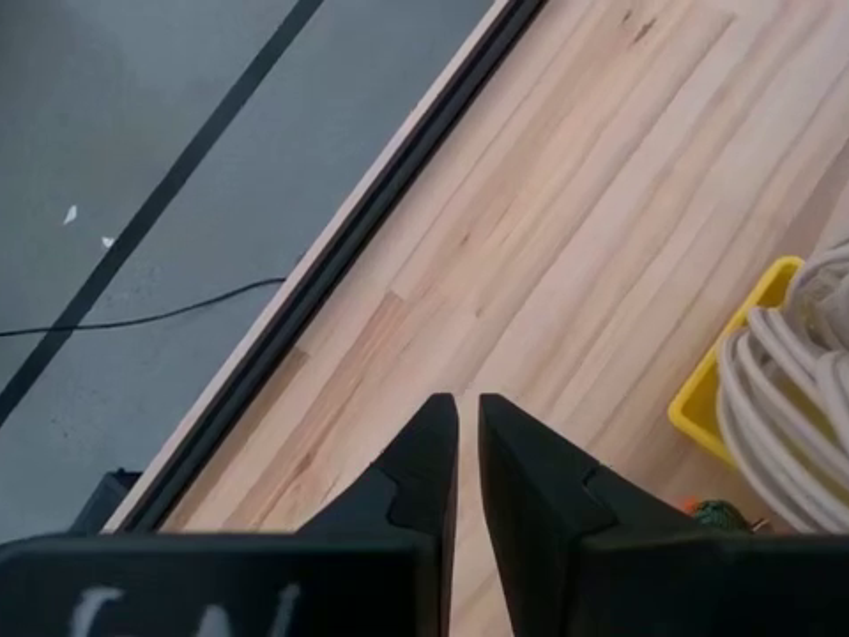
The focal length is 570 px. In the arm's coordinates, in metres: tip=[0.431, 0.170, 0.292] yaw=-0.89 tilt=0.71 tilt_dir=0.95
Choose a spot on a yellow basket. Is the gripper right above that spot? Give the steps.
Yellow basket: at (692, 418)
Spot straight below the gripper: (536, 493)
Offset right in the picture ≈ 0.096 m
Offset up in the picture ≈ 0.039 m
Picture right, in the arm's axes = (cos(yaw), sin(yaw)) = (cos(-0.89), sin(-0.89)) = (0.629, -0.777)
Picture up, in the arm's axes = (-sin(yaw), cos(yaw)) = (0.777, 0.629)
Move = offset right * picture right + offset up * picture up = 0.096 * (0.629, -0.777) + 0.039 * (0.777, 0.629) = (0.091, -0.050) m
Goal = tip + move = (0.431, 0.170) + (0.091, -0.050) = (0.522, 0.120) m
Distance to move = sqrt(0.091^2 + (-0.050)^2) = 0.104 m
Lined up (within 0.02 m)? 0.104 >= 0.02, so no
